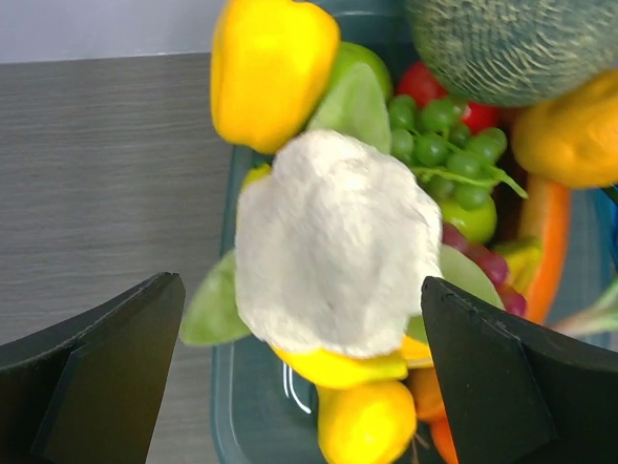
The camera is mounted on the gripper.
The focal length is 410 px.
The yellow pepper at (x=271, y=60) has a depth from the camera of 21.6 cm.
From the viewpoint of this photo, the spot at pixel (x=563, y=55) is 18.9 cm away.
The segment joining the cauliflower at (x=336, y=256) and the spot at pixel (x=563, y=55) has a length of 14.1 cm.
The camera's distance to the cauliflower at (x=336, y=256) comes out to 18.2 cm.
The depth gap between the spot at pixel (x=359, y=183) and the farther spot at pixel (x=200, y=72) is 17.8 cm.
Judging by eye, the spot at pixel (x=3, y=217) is 34.6 cm from the camera.
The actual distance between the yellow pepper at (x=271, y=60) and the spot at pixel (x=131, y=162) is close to 19.2 cm.
